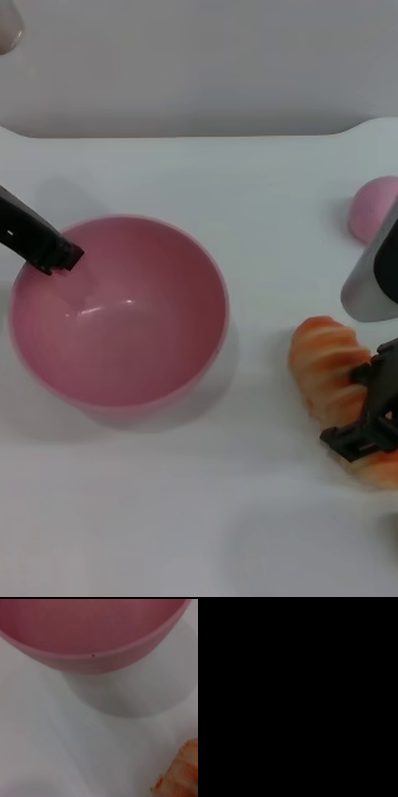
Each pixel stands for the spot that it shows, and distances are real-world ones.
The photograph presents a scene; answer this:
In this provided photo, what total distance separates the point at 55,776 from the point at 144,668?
141 millimetres

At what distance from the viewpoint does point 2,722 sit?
24.2 cm

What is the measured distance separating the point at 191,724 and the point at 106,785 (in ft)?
0.327

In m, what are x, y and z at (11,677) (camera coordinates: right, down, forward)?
(-0.090, -0.021, 0.262)

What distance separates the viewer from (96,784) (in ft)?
0.710

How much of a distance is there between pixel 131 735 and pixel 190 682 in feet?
0.284

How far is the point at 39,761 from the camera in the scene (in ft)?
0.740

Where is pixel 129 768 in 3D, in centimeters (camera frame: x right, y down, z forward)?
(2.7, 6.3, 22.2)

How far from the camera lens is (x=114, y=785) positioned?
21.6 centimetres

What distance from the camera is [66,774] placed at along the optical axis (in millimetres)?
221

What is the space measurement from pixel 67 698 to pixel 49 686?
0.077ft

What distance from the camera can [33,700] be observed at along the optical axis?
251 millimetres

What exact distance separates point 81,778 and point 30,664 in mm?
131

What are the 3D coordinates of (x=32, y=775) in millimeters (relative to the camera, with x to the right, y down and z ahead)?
(-58, 68, 221)

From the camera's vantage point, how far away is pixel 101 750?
0.752 ft

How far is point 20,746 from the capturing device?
0.760ft

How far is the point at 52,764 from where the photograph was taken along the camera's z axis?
22.4cm

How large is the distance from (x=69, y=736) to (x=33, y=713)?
43 mm
